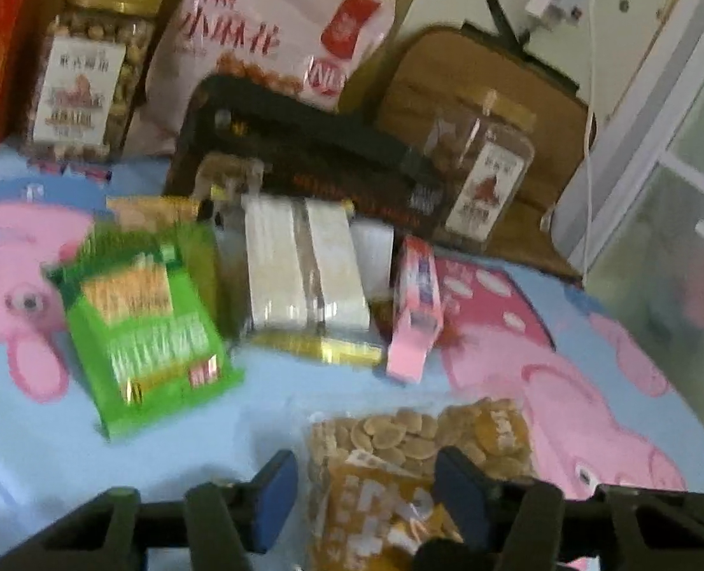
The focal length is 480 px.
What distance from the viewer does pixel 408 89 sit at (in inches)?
21.01

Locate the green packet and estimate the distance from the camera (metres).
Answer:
(140, 333), 0.177 metres

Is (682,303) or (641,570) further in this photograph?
(682,303)

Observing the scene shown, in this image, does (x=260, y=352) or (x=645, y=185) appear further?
(x=645, y=185)

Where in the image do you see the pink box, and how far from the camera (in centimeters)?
(412, 308), 26.1 centimeters

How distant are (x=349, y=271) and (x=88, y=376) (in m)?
0.145

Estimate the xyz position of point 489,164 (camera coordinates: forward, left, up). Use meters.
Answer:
(0.448, -0.134, 0.123)

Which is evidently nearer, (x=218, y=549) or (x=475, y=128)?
(x=218, y=549)

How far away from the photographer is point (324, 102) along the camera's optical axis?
44.0cm

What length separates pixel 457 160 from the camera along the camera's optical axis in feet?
1.471

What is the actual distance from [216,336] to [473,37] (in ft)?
1.648

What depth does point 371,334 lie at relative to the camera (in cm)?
26.8

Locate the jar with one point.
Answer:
[484,180]

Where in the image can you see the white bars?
(303, 269)

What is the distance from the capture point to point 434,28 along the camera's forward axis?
19.84 inches

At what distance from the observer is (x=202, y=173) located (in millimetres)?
286

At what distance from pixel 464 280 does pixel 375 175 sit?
0.156 metres

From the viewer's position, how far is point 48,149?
32.6 cm

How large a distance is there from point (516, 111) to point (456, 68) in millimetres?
136

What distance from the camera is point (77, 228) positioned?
26.1cm

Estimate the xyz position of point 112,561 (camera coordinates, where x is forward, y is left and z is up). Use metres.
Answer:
(0.061, 0.040, -0.043)
